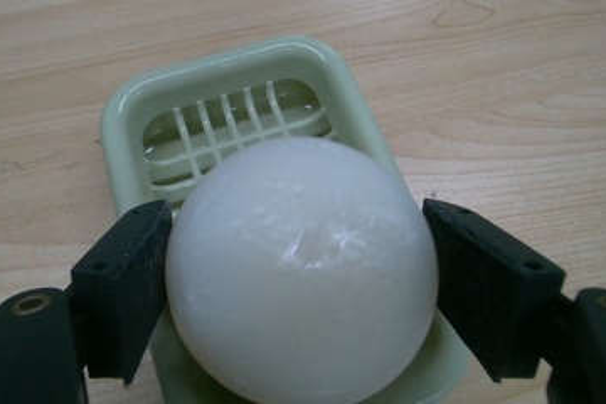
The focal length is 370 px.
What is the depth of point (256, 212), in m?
0.075
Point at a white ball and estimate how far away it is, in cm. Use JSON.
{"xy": [303, 276], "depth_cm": 7.2}
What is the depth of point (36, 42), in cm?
16.0
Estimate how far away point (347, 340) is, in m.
0.072
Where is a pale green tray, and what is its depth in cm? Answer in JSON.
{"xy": [273, 88], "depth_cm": 13.4}
